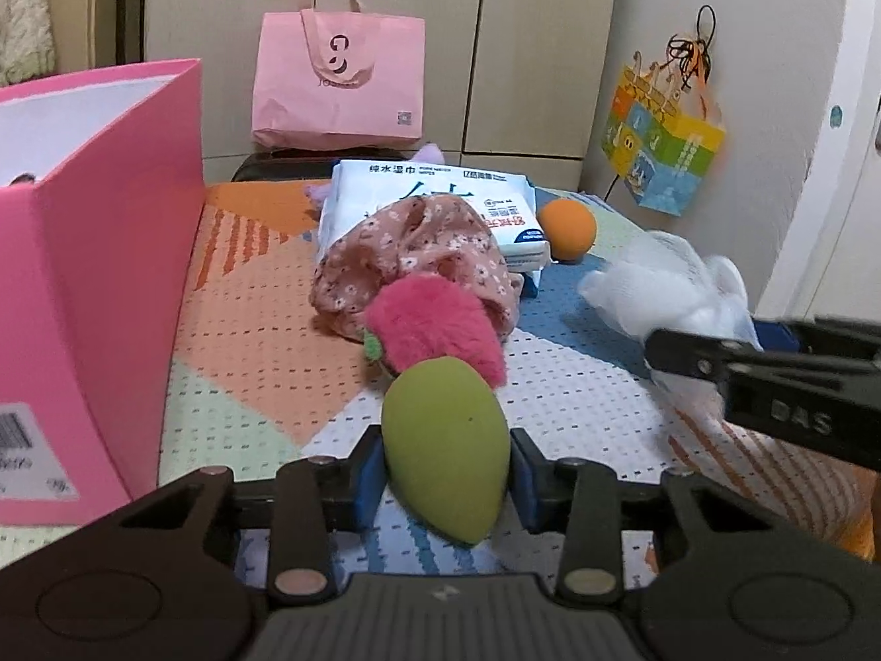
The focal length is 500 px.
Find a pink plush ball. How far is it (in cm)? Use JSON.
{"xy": [437, 325], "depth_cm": 17.0}
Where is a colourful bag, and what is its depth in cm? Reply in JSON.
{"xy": [661, 140], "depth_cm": 76.0}
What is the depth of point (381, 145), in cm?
88.7
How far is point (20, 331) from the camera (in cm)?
7.7
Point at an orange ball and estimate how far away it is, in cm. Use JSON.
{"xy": [565, 229], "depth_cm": 29.6}
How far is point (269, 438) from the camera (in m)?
0.17
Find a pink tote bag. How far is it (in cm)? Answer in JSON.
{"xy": [338, 80], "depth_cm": 80.2}
